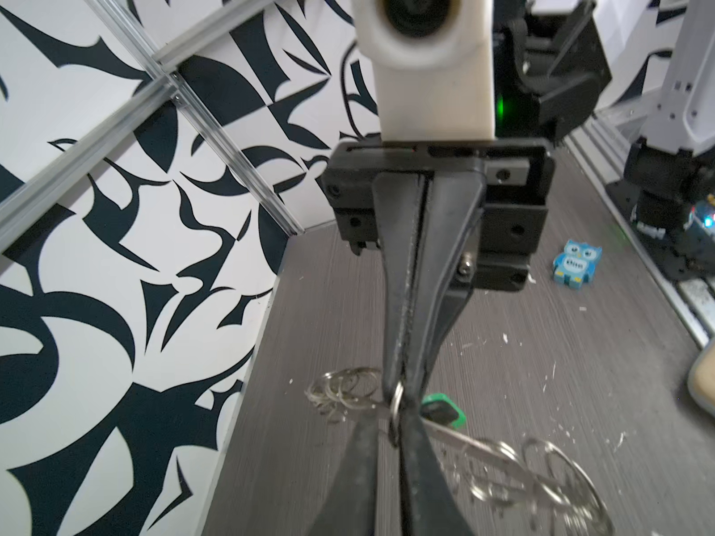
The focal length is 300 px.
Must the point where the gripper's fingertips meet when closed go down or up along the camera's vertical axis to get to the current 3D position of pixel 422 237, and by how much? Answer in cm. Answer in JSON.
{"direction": "up", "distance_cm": 5.8}

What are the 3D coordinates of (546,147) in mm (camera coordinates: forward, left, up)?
(116, -79, 47)

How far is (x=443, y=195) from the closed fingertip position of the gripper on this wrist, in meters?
0.08

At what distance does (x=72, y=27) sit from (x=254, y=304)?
0.54 m

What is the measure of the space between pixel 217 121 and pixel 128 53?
6.76 inches

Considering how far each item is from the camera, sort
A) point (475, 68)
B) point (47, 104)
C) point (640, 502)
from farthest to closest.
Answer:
point (47, 104), point (640, 502), point (475, 68)

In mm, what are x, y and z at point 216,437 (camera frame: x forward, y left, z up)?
(591, 255, -291)

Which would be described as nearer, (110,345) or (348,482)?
(348,482)

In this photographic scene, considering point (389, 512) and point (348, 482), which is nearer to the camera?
point (348, 482)

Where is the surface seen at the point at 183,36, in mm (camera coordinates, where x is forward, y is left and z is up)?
(575, 321, 402)

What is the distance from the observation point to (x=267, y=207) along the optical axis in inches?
33.40

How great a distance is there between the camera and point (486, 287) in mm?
153

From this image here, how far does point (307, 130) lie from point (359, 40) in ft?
2.18

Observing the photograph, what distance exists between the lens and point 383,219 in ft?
0.37

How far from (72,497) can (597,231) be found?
0.81 meters

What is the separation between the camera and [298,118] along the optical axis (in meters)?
0.68

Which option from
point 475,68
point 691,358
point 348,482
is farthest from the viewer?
point 691,358

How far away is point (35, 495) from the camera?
394 mm

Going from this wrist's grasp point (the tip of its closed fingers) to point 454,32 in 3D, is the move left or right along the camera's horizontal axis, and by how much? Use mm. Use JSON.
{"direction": "right", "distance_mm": 20}

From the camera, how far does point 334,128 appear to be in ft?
2.27

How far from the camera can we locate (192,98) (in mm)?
666

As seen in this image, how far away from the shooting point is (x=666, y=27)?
0.48 m

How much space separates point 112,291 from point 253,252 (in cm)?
31.0

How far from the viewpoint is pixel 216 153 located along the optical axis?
2.408 feet

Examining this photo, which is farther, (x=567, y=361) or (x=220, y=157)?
(x=220, y=157)

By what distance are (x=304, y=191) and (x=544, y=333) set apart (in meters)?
0.65

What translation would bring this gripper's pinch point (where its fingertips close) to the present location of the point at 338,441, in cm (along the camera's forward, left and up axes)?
(37.7, 3.5, -19.9)
